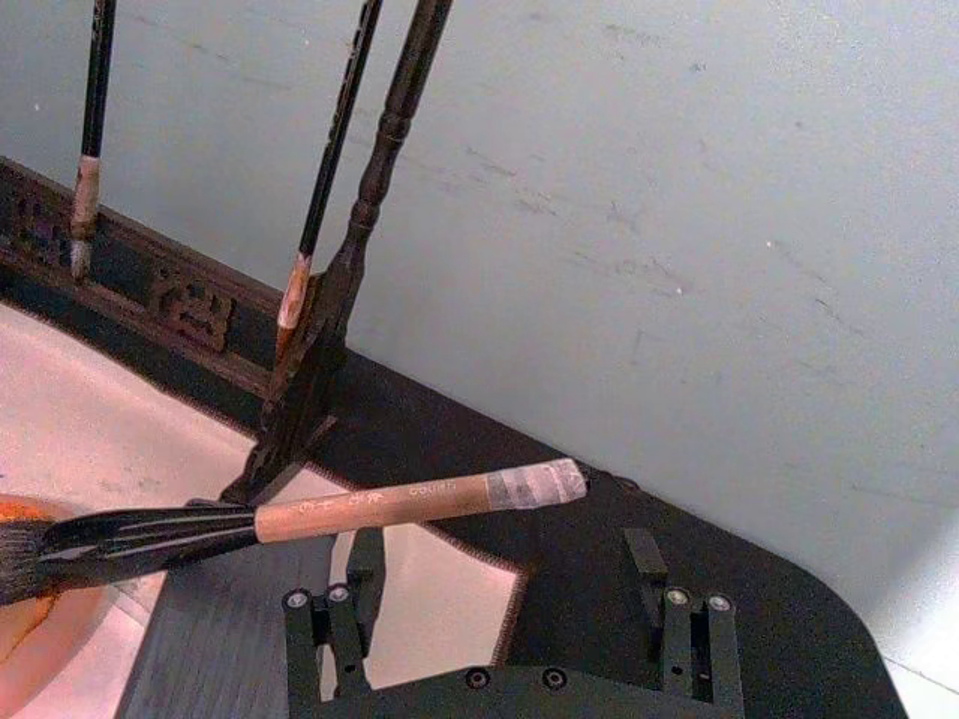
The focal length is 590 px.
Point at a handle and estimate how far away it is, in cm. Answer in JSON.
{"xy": [550, 483], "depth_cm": 20.1}
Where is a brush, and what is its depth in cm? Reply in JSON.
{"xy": [105, 547], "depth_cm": 19.5}
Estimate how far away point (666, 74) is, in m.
0.367
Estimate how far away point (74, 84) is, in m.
0.484
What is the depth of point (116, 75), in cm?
47.2
